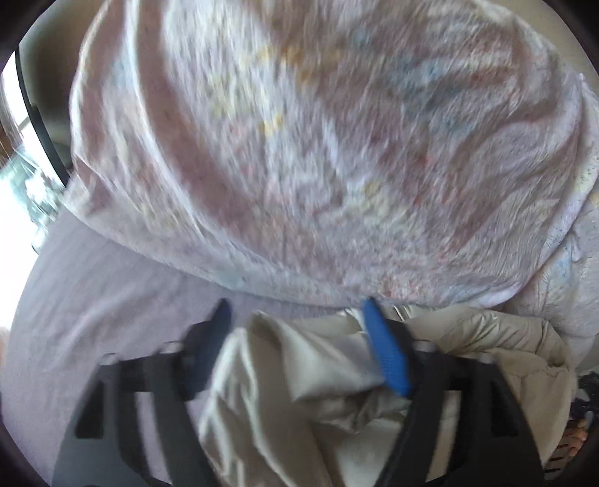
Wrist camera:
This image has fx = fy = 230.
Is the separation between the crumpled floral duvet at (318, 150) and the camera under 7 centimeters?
no
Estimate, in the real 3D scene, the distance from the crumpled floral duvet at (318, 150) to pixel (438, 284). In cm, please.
13.7
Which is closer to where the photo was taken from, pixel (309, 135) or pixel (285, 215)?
pixel (309, 135)
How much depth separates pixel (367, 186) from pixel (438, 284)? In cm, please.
4.0
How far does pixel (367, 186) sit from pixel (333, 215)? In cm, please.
3.2
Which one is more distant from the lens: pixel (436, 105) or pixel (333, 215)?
pixel (333, 215)
